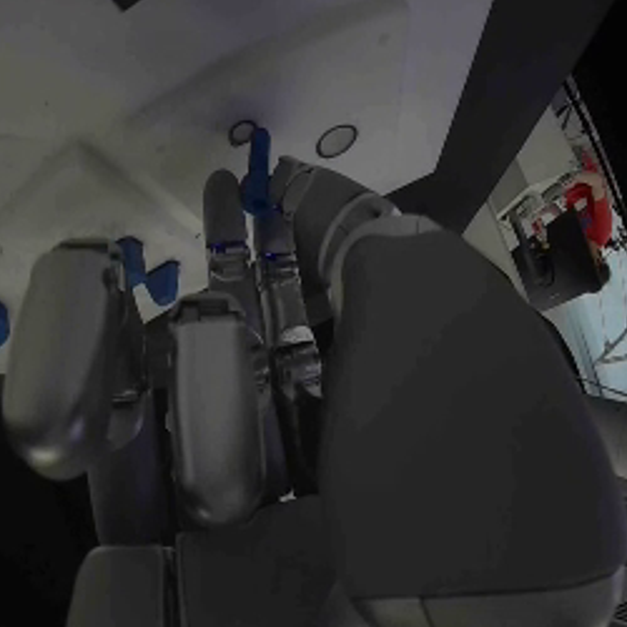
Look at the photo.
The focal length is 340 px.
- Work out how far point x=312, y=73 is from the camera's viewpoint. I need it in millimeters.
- Somewhere near 115 millimeters.
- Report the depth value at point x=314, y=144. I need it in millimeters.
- Depth: 155 millimeters.
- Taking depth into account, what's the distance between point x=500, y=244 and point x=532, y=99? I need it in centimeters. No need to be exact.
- I get 144 centimeters.
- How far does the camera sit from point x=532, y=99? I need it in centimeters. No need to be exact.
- Approximately 21 centimeters.
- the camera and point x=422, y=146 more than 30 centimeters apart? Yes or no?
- no
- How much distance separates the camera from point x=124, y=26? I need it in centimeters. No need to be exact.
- Looks like 8 centimeters.
